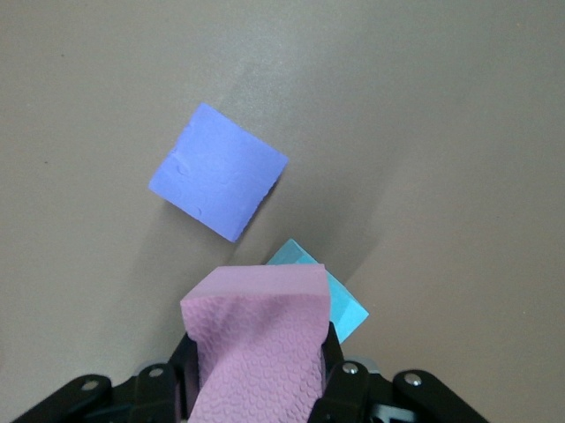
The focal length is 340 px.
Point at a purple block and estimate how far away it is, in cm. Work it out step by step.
Pixel: (219, 172)
Opposite edges: (174, 144), (260, 201)
Apparent size = sqrt((260 - 174)^2 + (201 - 144)^2) = 103 px
Real size: about 5.8 cm
Depth = focal length * real size / apparent size = 340 * 5.8 / 103 = 19.1 cm
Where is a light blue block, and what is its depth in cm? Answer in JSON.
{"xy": [342, 308], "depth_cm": 21.2}
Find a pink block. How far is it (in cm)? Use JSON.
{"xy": [261, 340], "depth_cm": 13.5}
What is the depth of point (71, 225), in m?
0.24
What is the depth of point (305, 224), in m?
0.26
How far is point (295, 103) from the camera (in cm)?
25.2
